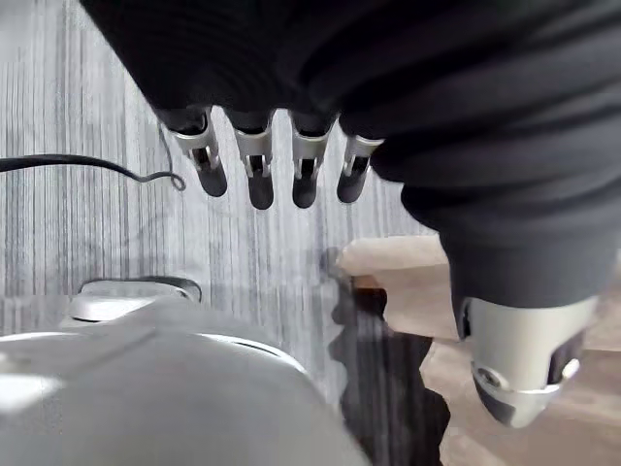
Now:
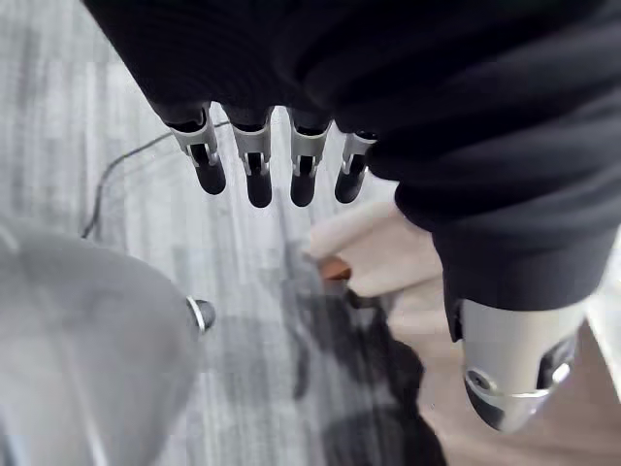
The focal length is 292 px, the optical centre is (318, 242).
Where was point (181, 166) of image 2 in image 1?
hidden
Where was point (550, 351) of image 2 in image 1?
on the gripper
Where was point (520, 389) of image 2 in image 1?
on the gripper
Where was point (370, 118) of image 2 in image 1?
on the gripper
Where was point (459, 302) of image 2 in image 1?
on the gripper
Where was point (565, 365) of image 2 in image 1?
on the gripper
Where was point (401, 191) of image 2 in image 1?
on the gripper
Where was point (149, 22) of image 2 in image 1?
on the gripper
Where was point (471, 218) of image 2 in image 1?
on the gripper
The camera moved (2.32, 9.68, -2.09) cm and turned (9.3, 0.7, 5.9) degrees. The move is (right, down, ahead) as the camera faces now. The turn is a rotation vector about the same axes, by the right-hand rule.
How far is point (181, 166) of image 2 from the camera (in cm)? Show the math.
Same point in image 1: hidden, so can't triangulate
Depth ≈ 62.0 cm
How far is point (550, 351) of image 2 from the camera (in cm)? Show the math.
Same point in image 1: it moves with the camera, so can't triangulate
Depth ≈ 7.4 cm
